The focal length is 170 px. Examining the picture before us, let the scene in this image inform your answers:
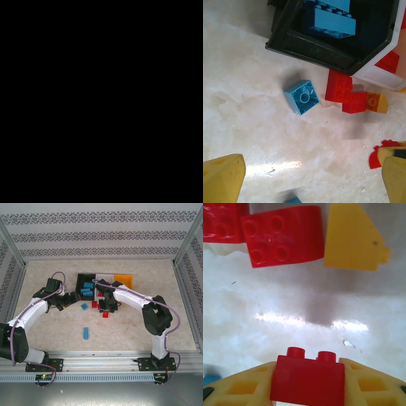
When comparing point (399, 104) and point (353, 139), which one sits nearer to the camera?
point (353, 139)

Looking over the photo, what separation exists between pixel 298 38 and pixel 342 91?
0.105m

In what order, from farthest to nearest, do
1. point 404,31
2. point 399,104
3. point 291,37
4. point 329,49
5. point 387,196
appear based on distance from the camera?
1. point 387,196
2. point 399,104
3. point 404,31
4. point 329,49
5. point 291,37

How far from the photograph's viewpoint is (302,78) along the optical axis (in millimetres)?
220

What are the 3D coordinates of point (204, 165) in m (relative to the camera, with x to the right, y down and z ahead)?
(-0.046, 0.029, 0.078)

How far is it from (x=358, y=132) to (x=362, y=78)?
109 millimetres

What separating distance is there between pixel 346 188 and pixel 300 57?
0.826ft

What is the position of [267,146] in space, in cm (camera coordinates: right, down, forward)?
(-4.6, 5.6, 20.8)

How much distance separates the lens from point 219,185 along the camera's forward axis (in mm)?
72

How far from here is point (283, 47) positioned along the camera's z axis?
0.535ft

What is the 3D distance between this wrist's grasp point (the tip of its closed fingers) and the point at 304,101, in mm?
116

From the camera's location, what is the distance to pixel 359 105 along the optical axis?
0.846 feet

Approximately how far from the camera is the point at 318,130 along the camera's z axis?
246 millimetres

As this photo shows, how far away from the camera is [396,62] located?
0.281m

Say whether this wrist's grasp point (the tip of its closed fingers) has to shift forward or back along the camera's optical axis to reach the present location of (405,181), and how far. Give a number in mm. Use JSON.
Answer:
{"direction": "back", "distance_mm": 23}

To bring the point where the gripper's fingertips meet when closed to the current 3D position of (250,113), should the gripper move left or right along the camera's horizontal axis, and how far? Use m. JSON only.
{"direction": "left", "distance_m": 0.066}

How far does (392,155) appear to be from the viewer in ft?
0.644

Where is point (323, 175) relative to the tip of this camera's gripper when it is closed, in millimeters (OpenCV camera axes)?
(26, 85, 172)

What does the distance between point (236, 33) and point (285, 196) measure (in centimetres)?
21.6

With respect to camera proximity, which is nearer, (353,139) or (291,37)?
(291,37)

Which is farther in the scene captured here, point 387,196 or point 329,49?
point 387,196

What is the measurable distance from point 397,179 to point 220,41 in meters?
0.183

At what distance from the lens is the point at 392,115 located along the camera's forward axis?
0.348 meters

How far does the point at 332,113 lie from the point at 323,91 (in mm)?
39

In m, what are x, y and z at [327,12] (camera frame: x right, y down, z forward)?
(0.025, -0.099, 0.184)

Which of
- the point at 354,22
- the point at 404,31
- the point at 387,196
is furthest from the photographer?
the point at 387,196

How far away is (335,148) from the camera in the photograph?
270 mm
